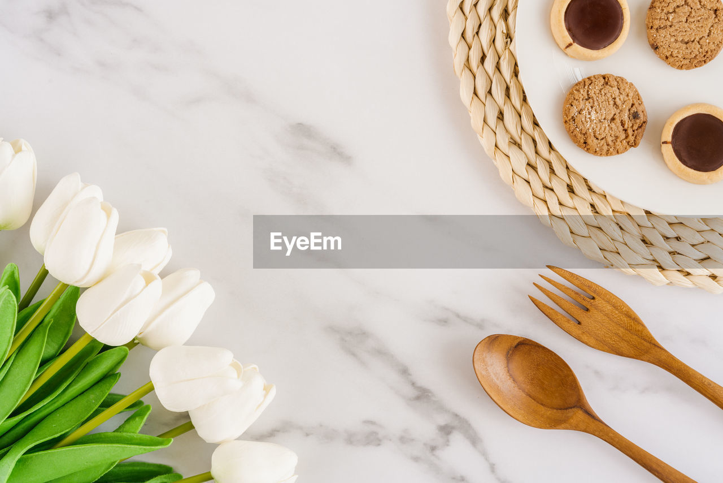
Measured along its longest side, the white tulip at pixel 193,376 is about 4.3 centimetres.
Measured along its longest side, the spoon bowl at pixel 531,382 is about 7.9 centimetres.
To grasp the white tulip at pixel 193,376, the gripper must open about 2.9 centimetres.
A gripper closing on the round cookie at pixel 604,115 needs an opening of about 4.4 centimetres.
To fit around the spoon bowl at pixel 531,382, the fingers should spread 4.2 centimetres.
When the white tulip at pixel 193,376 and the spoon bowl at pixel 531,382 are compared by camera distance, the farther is the spoon bowl.
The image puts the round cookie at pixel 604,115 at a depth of 36.4 centimetres.
